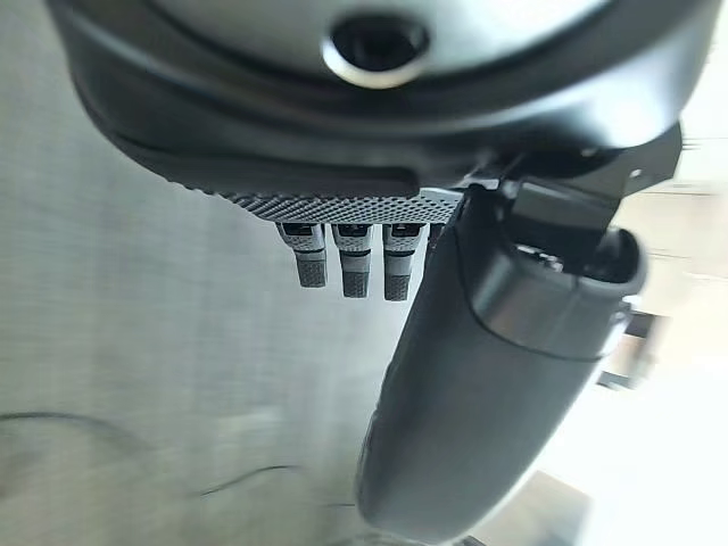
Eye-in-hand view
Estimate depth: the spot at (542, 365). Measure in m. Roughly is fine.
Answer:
approx. 0.06 m
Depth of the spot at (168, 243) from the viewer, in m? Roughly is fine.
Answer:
approx. 0.57 m
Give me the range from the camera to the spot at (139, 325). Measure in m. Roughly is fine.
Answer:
approx. 0.57 m
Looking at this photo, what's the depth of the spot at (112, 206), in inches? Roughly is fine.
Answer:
approx. 20 in
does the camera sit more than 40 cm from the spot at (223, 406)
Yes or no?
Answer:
yes
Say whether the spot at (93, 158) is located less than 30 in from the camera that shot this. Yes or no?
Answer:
yes
